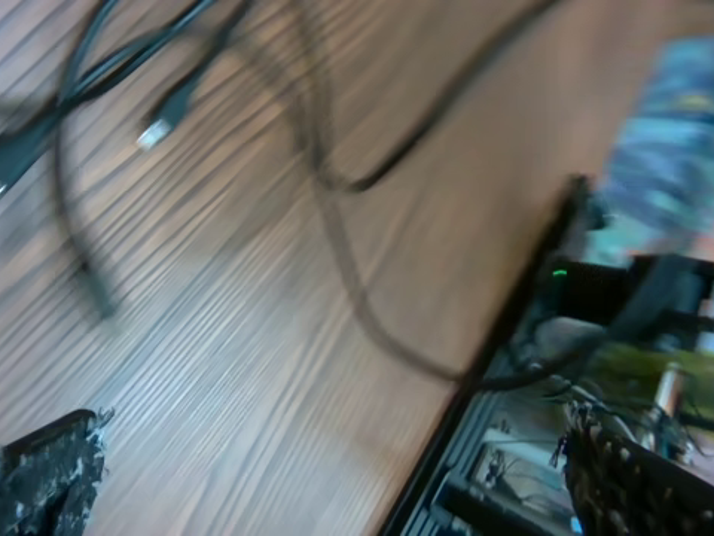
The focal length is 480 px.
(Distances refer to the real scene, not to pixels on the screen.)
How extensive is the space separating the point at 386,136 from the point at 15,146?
21.8cm

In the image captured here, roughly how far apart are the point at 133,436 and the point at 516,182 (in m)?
0.401

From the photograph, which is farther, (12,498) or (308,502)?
(308,502)

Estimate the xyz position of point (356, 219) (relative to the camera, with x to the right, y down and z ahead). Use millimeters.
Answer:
(-1, -32, 326)

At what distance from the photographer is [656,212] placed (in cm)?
105.8

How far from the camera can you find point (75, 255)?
7.99 inches

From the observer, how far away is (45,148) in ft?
0.616

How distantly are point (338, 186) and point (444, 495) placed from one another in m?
0.302

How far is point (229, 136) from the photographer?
246 millimetres

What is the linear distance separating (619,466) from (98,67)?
8.76 inches

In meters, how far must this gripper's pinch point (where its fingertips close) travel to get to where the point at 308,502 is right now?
0.283

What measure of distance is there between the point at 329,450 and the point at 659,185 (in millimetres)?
979

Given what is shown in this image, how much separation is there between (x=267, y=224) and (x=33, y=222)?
0.115 metres

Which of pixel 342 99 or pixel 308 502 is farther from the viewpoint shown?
pixel 308 502

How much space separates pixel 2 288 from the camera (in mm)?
186

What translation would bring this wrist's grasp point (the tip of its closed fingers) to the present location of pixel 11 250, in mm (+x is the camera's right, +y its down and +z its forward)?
(-133, -41, 90)

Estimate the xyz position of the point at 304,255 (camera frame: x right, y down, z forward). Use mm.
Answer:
(-32, -8, 297)

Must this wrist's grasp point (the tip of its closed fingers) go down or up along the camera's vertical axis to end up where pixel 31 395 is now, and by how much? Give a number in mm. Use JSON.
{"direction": "down", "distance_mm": 20}

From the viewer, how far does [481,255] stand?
0.456 metres

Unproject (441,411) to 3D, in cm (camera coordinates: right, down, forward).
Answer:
(7.9, 13.5, 45.6)

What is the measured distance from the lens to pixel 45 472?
7.5 centimetres

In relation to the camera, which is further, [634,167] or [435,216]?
[634,167]

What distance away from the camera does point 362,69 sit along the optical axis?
0.304 m

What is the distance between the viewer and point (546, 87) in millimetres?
491

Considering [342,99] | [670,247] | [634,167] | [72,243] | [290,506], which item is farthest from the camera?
[670,247]

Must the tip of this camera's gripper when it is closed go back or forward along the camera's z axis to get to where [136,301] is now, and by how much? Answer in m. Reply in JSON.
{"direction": "forward", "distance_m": 0.131}

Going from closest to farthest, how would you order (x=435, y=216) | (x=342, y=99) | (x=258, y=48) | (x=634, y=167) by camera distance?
(x=258, y=48) < (x=342, y=99) < (x=435, y=216) < (x=634, y=167)
